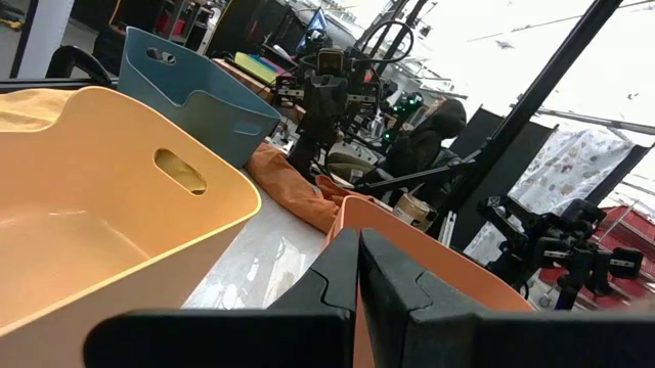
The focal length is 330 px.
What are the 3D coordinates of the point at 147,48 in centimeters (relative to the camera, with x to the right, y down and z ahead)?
(-32.7, -24.9, 59.1)

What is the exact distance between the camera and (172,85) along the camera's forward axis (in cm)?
66.8

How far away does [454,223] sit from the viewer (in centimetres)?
82.6

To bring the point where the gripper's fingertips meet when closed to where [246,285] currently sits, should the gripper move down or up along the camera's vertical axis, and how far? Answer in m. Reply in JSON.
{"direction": "down", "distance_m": 0.087}

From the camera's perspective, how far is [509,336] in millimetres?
35

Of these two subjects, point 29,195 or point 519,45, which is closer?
point 29,195

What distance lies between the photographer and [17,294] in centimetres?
22.2

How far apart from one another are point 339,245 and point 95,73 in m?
0.653

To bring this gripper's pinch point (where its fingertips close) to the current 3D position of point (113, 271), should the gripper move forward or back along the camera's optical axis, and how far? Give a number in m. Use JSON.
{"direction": "forward", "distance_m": 0.167}

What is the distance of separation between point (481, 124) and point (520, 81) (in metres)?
0.708

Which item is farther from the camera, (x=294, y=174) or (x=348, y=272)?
(x=294, y=174)

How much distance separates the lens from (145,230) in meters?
0.309

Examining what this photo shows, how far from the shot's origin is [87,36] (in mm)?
3645

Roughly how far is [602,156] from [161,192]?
3.485 metres

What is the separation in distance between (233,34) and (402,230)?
476.5cm

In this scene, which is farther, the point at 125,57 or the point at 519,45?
the point at 519,45

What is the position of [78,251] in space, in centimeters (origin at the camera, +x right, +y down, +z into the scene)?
(-21.1, 5.5, 27.5)

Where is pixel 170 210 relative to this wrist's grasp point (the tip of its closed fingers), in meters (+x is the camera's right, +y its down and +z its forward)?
(-0.154, 0.002, 0.189)

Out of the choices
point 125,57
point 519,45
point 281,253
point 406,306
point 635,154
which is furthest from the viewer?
point 519,45

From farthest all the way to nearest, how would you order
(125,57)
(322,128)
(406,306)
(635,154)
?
(635,154) → (322,128) → (125,57) → (406,306)

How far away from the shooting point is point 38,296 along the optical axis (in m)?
0.228

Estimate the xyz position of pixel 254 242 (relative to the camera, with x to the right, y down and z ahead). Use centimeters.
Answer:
(-9.8, 7.3, 43.3)

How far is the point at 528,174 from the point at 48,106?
12.612 feet

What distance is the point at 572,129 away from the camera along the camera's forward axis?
324.0 centimetres

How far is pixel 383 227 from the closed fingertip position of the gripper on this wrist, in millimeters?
327

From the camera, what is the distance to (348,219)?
1.365 feet

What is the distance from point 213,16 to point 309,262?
559.6 centimetres
